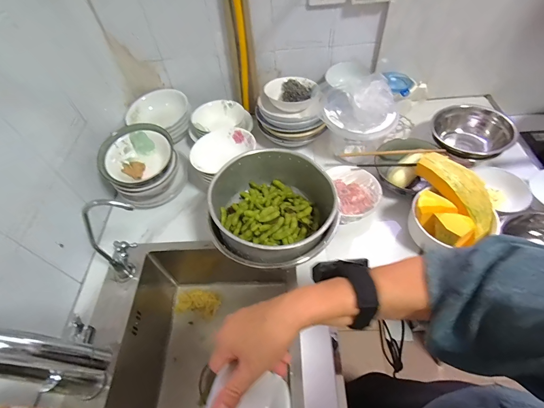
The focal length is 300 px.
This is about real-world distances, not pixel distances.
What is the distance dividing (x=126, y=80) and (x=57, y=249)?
513 millimetres

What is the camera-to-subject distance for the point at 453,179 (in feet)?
1.86

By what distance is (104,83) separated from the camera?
2.354 feet

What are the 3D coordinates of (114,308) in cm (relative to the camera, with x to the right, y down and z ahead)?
(-30.4, 20.2, 57.6)

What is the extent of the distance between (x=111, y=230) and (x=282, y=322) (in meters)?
0.56

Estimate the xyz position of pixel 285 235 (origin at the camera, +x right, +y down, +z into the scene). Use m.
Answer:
(0.024, 0.056, 0.536)

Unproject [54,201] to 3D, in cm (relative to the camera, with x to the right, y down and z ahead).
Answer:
(-40.3, -0.4, 55.1)

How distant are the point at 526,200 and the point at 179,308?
81.3 cm

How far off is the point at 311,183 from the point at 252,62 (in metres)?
0.38

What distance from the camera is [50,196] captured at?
544 mm

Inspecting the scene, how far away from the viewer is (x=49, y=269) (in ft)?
1.76

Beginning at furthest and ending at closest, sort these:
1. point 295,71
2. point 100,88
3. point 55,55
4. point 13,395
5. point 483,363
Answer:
point 295,71 > point 100,88 > point 55,55 > point 13,395 > point 483,363

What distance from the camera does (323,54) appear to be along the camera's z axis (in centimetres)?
79.7

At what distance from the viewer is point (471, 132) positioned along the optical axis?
750mm

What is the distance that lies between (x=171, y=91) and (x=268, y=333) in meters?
0.75

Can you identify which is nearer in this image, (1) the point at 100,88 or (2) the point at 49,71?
(2) the point at 49,71

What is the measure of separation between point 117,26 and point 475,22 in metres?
0.89

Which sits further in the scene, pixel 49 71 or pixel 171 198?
pixel 171 198

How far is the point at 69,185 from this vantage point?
1.930 feet

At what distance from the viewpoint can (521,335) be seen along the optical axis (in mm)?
227

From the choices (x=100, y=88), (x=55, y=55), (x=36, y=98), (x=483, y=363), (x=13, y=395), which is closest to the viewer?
(x=483, y=363)

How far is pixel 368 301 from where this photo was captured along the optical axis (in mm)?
287

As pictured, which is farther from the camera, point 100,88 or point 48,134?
point 100,88
